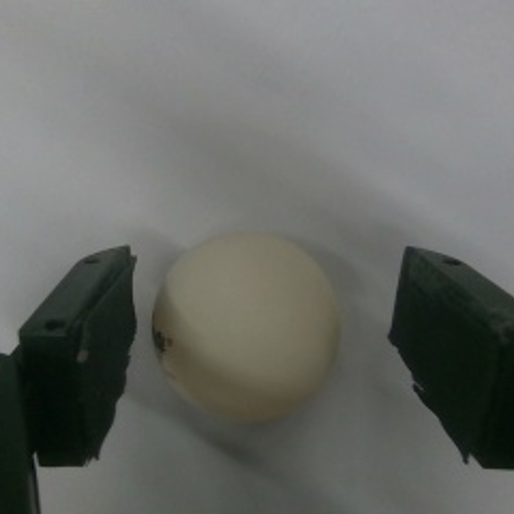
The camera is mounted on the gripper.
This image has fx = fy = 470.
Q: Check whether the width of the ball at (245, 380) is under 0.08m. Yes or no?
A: Yes.
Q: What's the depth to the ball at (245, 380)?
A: 0.094m.
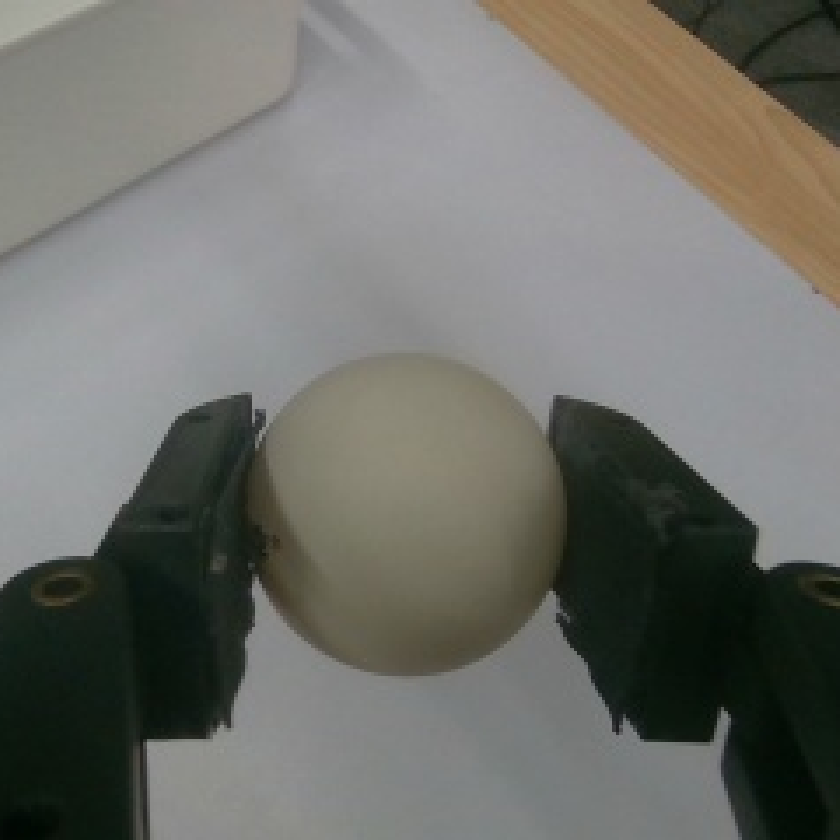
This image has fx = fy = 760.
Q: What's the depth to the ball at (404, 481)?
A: 0.087m.
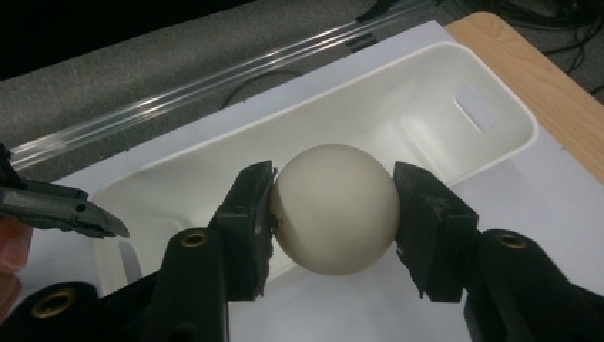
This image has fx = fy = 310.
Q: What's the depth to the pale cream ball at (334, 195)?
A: 0.084m.
